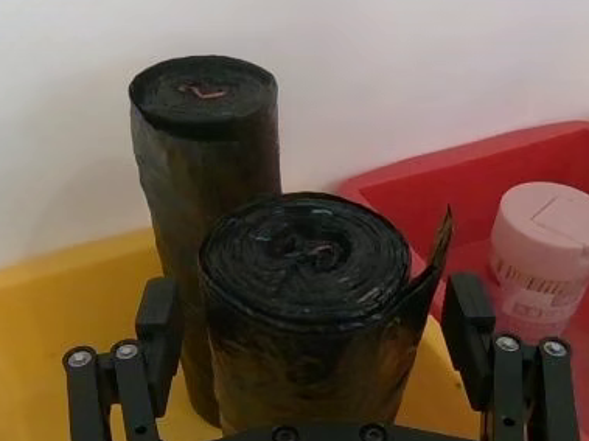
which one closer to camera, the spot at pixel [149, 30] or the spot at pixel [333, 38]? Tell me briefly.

The spot at pixel [149, 30].

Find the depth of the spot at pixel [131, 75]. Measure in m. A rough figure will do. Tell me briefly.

I'd say 0.24m.

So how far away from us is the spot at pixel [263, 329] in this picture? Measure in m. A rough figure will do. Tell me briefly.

I'd say 0.14m.

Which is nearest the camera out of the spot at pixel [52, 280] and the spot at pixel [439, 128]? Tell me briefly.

It's the spot at pixel [52, 280].

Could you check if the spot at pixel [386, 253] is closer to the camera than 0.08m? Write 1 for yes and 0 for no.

0

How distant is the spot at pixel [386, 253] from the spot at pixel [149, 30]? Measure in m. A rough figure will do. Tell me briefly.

They're about 0.14m apart.

